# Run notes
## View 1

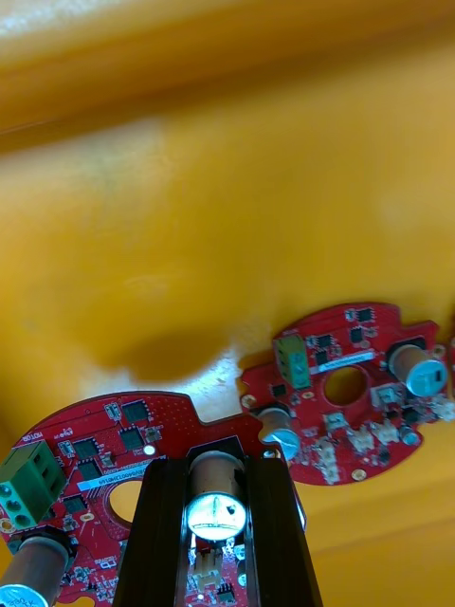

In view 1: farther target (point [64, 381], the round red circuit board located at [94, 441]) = point [64, 381]
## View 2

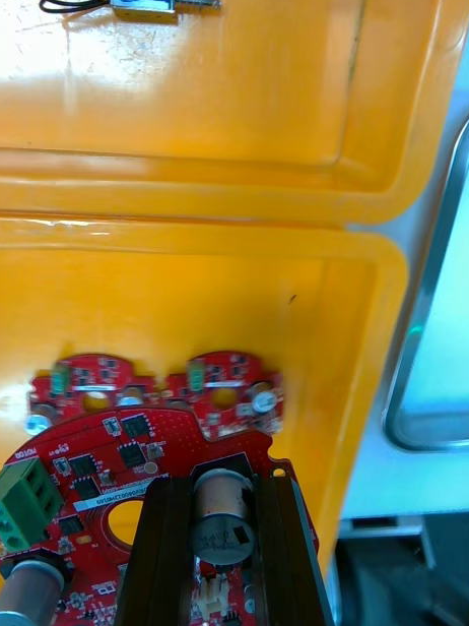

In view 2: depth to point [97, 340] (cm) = 27.1
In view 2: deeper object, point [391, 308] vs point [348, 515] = point [348, 515]
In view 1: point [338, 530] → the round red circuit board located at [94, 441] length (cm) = 18.4
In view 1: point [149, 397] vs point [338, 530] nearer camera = point [149, 397]
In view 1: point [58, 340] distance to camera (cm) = 14.4
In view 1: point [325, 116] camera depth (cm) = 11.9
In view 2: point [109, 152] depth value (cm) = 22.1
